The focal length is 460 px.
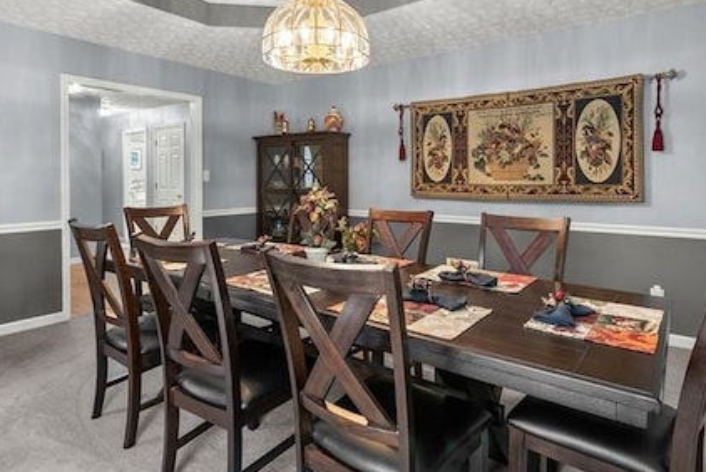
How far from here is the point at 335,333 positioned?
1.31 meters

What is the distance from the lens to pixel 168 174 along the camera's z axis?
628 cm

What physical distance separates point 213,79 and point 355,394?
4395 millimetres

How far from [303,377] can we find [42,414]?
5.93 ft

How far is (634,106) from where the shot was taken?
3.26 meters

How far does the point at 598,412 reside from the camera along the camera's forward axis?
1.17m

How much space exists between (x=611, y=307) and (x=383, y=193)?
3.15 metres

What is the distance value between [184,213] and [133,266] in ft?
2.75

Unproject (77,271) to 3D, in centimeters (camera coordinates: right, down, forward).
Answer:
(-344, 42, 591)

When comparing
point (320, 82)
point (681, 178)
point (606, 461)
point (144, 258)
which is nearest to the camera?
point (606, 461)

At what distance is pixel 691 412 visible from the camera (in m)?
1.23

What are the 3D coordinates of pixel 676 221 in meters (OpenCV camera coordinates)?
(2.30, -0.11, 3.28)

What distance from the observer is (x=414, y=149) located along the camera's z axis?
4.43m

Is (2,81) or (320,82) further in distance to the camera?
(320,82)

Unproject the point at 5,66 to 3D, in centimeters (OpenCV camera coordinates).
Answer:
(-266, -131, 346)

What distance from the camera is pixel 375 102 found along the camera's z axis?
15.3ft

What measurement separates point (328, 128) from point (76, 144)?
4.17 m

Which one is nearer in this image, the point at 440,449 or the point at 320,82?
the point at 440,449

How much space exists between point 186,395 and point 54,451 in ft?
2.73

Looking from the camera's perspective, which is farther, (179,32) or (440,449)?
(179,32)

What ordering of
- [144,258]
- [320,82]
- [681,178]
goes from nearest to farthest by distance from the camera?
[144,258] → [681,178] → [320,82]

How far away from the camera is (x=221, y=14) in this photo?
3.53 metres

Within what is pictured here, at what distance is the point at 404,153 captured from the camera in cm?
450
